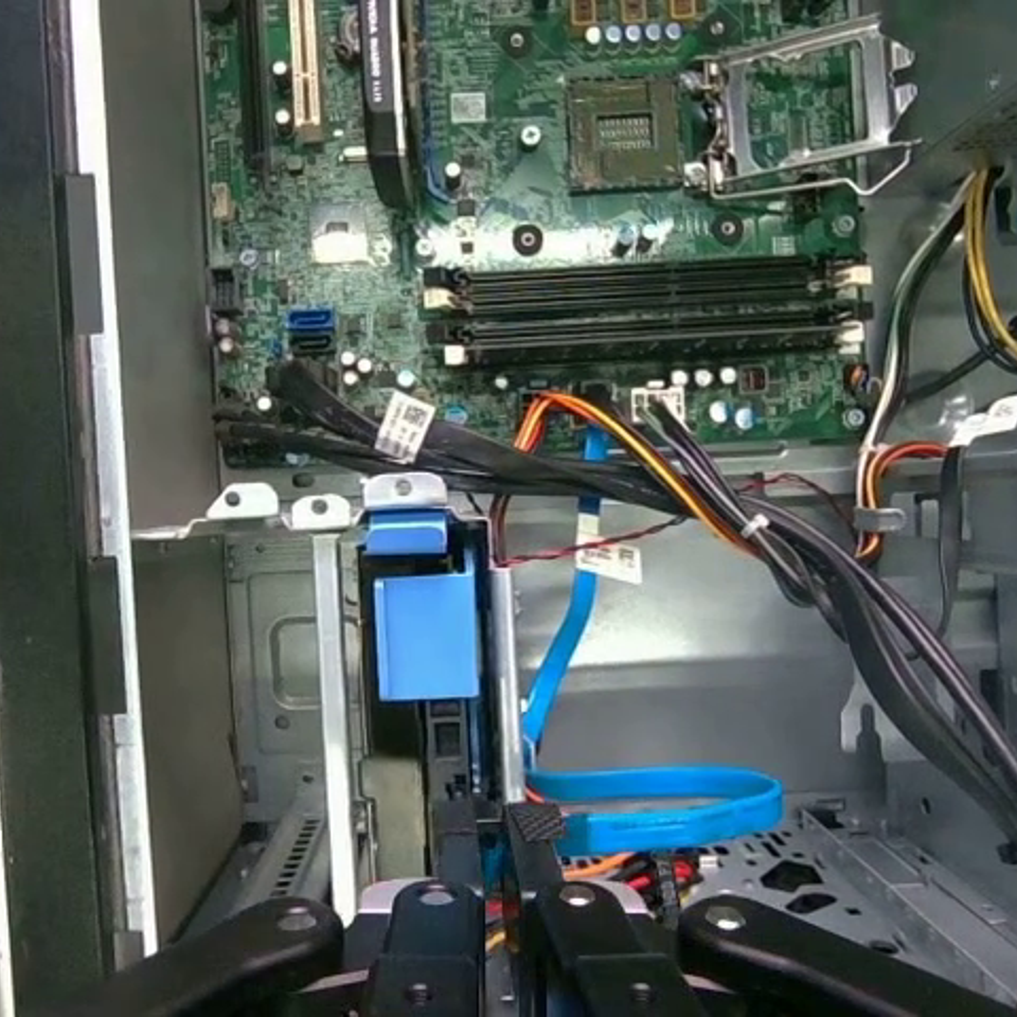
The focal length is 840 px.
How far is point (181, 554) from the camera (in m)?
0.276
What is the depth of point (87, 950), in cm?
16.4
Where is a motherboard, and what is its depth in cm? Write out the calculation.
Position in the image: (465, 210)
Edges: (210, 222), (861, 222)
Size in the image = 861 − 210 = 651 px
Real size ≈ 24.5 cm
Depth = focal length × real size / size in the image = 840 × 24.5 / 651 = 31.6 cm
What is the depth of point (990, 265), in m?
0.324
